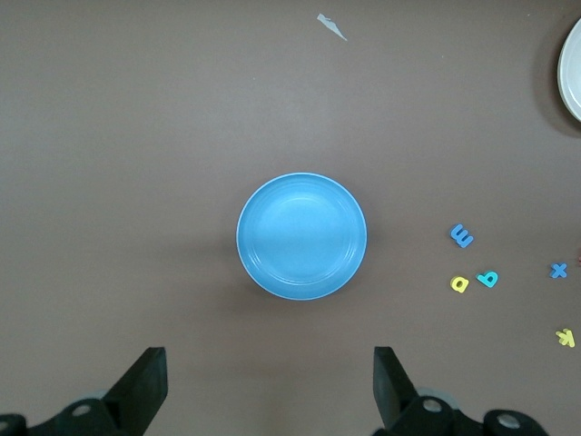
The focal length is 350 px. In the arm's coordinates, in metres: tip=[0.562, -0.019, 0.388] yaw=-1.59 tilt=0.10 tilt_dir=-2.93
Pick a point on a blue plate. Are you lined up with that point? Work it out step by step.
Blue plate: at (301, 233)
Where the gripper would land: (281, 217)
Error right in the image ~ 0.032 m
Error up in the image ~ -0.027 m
Image right, in the arm's axes = (cos(yaw), sin(yaw)) = (cos(-1.59), sin(-1.59)) = (-0.019, -1.000)
Image up, in the arm's axes = (-sin(yaw), cos(yaw)) = (1.000, -0.019)
Move = error right * image right + error up * image up = 0.032 * (-0.019, -1.000) + (-0.027) * (1.000, -0.019) = (-0.028, -0.031) m
Goal = tip + move = (0.562, -0.019) + (-0.028, -0.031) = (0.534, -0.050) m
Distance to move = sqrt((-0.028)**2 + (-0.031)**2) = 0.042 m
Lined up (within 0.02 m)? 0.042 >= 0.02, so no
